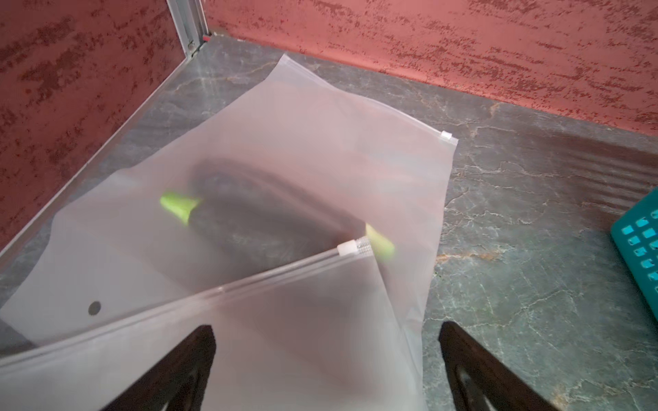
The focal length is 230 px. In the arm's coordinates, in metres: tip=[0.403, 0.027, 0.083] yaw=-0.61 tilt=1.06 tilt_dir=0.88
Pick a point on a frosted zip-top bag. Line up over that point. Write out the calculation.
Frosted zip-top bag: at (320, 142)
Going straight down, the gripper lands at: (311, 346)
Gap right in the picture ≈ 0.003 m
Gap up in the picture ≈ 0.181 m
Picture right, in the arm's axes = (cos(yaw), sin(yaw)) = (cos(-0.61), sin(-0.61)) = (0.820, -0.573)
Picture up, in the arm's axes = (-sin(yaw), cos(yaw)) = (0.573, 0.820)
Move = gap right × picture right + gap up × picture up = 0.003 × (0.820, -0.573) + 0.181 × (0.573, 0.820) = (0.106, 0.147) m
Target = tip + move = (0.403, 0.027) + (0.106, 0.147) = (0.509, 0.174) m
Distance to move = √(0.106² + 0.147²) = 0.181 m
Already lined up (within 0.02 m)? 0.181 ≥ 0.02, so no
